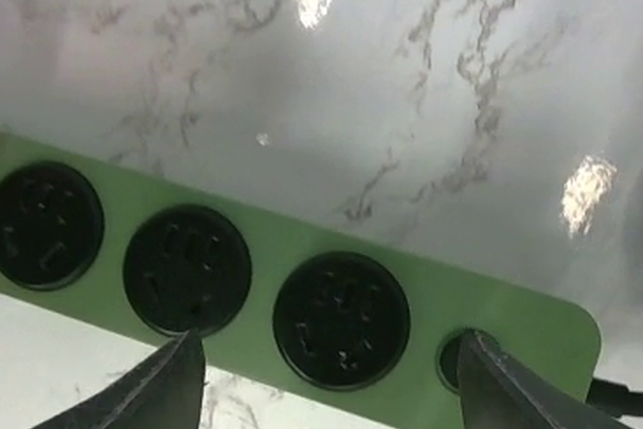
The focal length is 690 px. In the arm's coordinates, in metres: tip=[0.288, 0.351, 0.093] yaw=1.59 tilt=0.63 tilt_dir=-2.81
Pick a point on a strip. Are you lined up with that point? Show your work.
Strip: pixel (238, 273)
Where the gripper would land if lowered vertically: (355, 303)
Error right in the image ~ -0.033 m
Error up in the image ~ 0.006 m
Image right, in the arm's axes = (cos(yaw), sin(yaw)) = (cos(1.59), sin(1.59)) = (-0.019, 1.000)
Image up, in the arm's axes = (-sin(yaw), cos(yaw)) = (-1.000, -0.019)
Move = error right * image right + error up * image up = -0.033 * (-0.019, 1.000) + 0.006 * (-1.000, -0.019) = (-0.005, -0.033) m
New position = tip + move = (0.288, 0.351) + (-0.005, -0.033) = (0.283, 0.318) m
Distance to move = sqrt((-0.005)**2 + (-0.033)**2) = 0.033 m
Lined up (within 0.02 m)? 0.033 >= 0.02, so no
